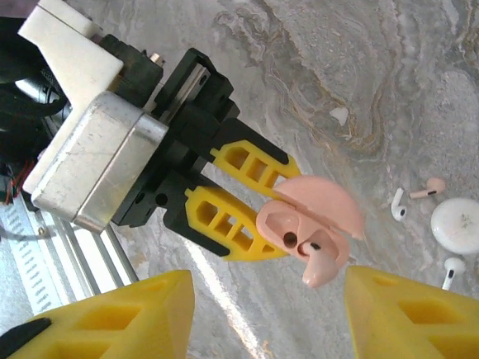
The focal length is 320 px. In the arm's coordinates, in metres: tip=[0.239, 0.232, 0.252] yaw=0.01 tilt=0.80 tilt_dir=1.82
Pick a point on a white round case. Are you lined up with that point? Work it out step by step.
White round case: at (462, 225)
Where the gripper would land if lowered vertically: (296, 278)
Error right in the picture: about 0.118 m
Error up in the picture: about 0.037 m
Picture right, in the arm's axes = (cos(yaw), sin(yaw)) = (cos(0.01), sin(0.01)) = (1.000, 0.010)
Picture up, in the arm's axes = (-sin(yaw), cos(yaw)) = (-0.010, 1.000)
Move = error right * picture right + error up * picture up = 0.118 * (1.000, 0.010) + 0.037 * (-0.010, 1.000) = (0.118, 0.038) m
New position = tip + move = (0.239, 0.232) + (0.118, 0.038) = (0.357, 0.270) m
Distance to move = sqrt(0.118^2 + 0.038^2) = 0.124 m
Lined up (within 0.02 m)? 0.124 >= 0.02, so no
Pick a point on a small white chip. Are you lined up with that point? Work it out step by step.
Small white chip: at (339, 115)
Where the gripper would land if lowered vertically: (296, 278)
Error right in the picture: about 0.026 m
Error up in the picture: about 0.164 m
Picture right, in the arm's axes = (cos(yaw), sin(yaw)) = (cos(0.01), sin(0.01)) = (1.000, 0.010)
Picture up, in the arm's axes = (-sin(yaw), cos(yaw)) = (-0.010, 1.000)
Move = error right * picture right + error up * picture up = 0.026 * (1.000, 0.010) + 0.164 * (-0.010, 1.000) = (0.024, 0.164) m
New position = tip + move = (0.239, 0.232) + (0.024, 0.164) = (0.263, 0.396) m
Distance to move = sqrt(0.024^2 + 0.164^2) = 0.166 m
Lined up (within 0.02 m)? 0.166 >= 0.02, so no
